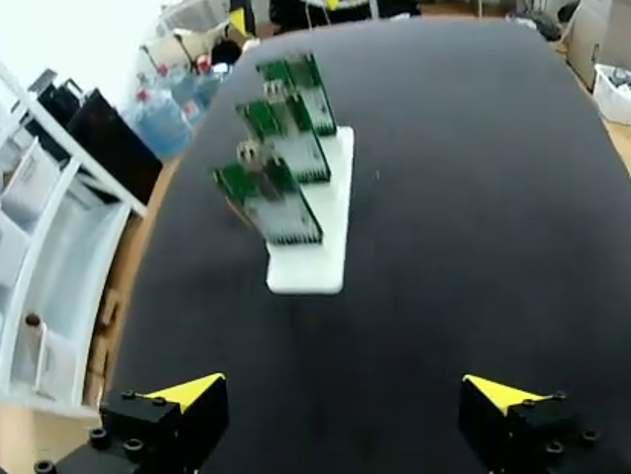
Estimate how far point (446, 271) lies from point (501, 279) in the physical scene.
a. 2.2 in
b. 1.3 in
a
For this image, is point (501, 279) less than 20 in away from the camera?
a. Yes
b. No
a
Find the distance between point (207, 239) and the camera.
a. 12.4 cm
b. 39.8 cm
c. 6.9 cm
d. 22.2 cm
b
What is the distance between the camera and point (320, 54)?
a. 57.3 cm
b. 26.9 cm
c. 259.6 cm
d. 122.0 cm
a
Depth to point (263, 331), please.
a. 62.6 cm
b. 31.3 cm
b
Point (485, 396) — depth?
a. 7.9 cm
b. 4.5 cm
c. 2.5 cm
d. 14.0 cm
a
